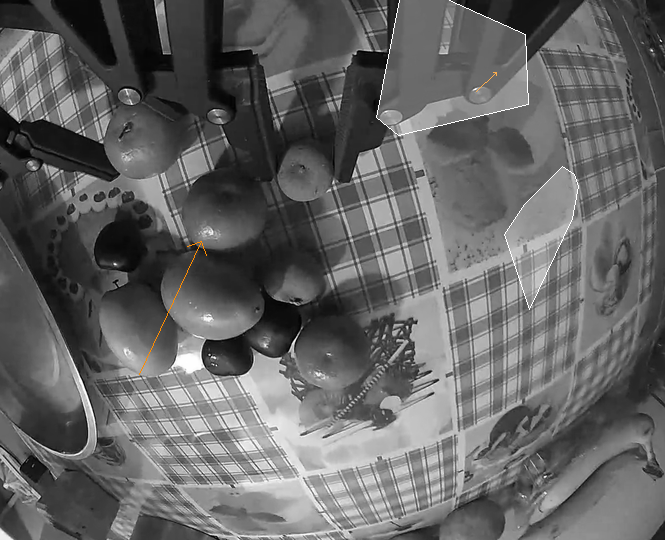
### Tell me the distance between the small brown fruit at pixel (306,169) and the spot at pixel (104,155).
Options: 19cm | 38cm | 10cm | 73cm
10cm

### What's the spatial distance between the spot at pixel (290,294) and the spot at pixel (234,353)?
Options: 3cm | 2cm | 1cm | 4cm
4cm

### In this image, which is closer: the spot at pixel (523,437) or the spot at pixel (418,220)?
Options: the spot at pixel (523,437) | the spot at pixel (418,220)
the spot at pixel (418,220)

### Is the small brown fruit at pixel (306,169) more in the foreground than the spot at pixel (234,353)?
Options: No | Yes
Yes

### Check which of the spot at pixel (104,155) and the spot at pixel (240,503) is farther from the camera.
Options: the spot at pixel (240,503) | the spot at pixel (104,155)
the spot at pixel (240,503)

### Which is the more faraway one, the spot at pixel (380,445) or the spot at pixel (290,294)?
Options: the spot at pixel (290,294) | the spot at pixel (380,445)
the spot at pixel (380,445)

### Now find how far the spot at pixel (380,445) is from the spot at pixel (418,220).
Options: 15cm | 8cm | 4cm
15cm

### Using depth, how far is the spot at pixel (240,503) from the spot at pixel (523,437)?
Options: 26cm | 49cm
26cm

